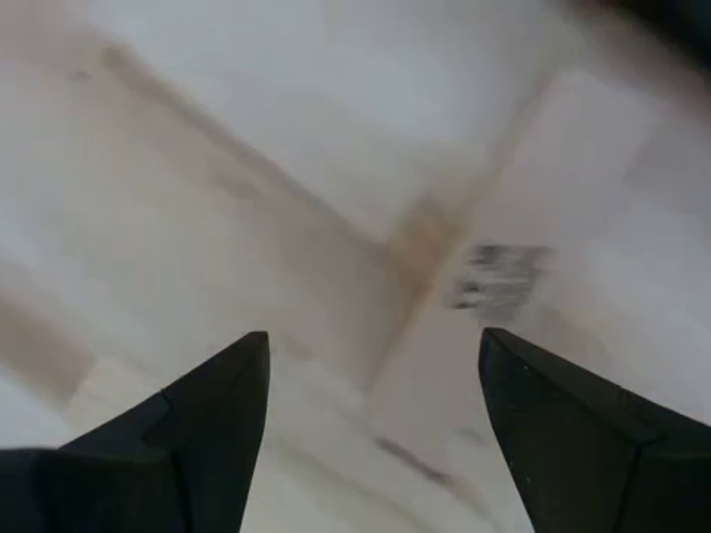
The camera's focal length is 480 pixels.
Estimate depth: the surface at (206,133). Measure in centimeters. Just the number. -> 15.5
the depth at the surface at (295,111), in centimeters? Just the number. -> 15.2
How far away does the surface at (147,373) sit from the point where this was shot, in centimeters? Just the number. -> 17.2
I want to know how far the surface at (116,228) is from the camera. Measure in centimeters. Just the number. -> 16.4
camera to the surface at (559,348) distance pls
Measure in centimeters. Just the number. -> 15.6
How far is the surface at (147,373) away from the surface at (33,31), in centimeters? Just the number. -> 12.4
